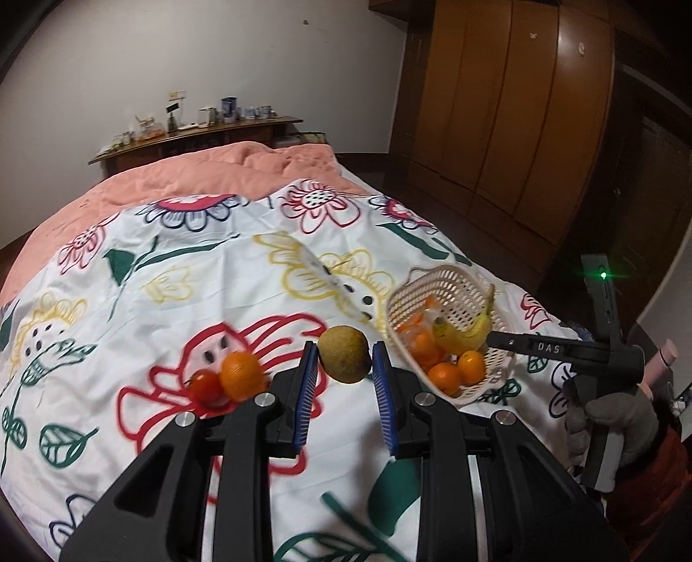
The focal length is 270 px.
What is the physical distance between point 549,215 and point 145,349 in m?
1.880

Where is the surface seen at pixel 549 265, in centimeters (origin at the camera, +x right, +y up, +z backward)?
(134.3, 12.3, -134.2)

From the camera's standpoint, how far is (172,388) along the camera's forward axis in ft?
0.580

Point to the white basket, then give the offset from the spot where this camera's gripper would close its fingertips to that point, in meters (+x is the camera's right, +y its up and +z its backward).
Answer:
(437, 281), offset (0.133, 0.038, -0.229)

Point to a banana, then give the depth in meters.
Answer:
[469,341], 0.300 meters

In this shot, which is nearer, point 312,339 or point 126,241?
point 312,339

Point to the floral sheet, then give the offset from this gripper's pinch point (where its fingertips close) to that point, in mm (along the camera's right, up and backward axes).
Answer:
(173, 268), offset (-202, 53, -142)

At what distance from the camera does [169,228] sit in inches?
14.59

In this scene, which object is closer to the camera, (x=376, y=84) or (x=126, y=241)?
(x=126, y=241)

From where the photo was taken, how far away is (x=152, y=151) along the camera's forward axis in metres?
1.584

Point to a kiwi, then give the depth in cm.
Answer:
(345, 355), 11.7 cm

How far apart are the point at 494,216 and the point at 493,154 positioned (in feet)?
1.489

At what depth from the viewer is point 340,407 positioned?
0.177 meters

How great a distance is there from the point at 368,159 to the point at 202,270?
133.76 inches

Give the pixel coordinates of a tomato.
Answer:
(206,386)

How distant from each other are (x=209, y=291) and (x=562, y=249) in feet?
6.062

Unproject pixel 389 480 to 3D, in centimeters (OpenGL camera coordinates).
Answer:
(2.9, -12.2, -13.0)

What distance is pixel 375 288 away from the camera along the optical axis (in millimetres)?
417

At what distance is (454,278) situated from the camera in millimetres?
359

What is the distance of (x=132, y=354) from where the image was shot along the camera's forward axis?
178 millimetres

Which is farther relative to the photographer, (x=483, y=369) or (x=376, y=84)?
(x=376, y=84)

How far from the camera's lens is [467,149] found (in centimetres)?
165.7
